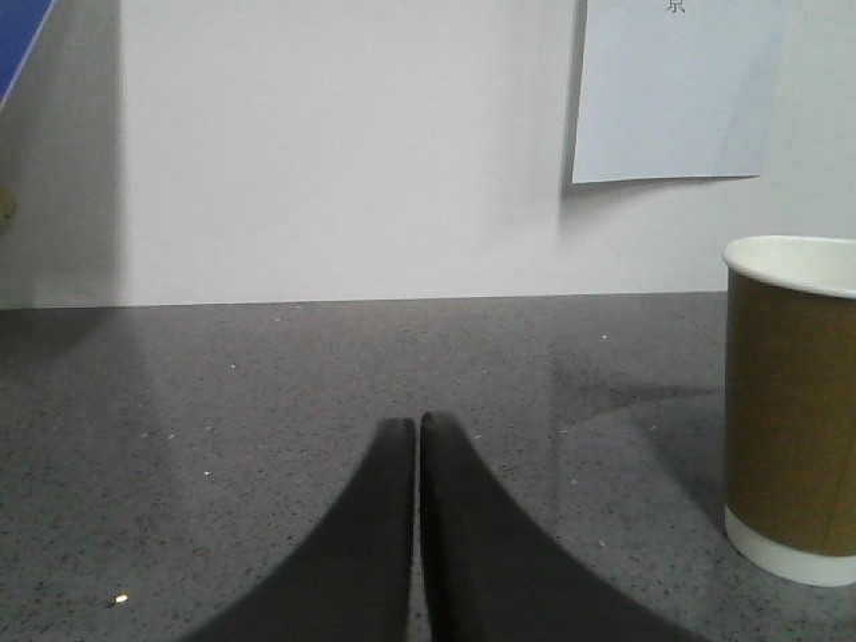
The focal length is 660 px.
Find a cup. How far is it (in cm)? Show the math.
Pixel: (792, 409)
Opposite edges: (789, 237), (789, 581)
Apparent size = 581 - 237 = 344 px
Real size ≈ 15.2 cm
Depth = focal length · real size / apparent size = 660 · 15.2 / 344 = 29.2 cm
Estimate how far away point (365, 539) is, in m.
0.08
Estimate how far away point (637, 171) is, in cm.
61.0
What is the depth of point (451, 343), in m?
0.54
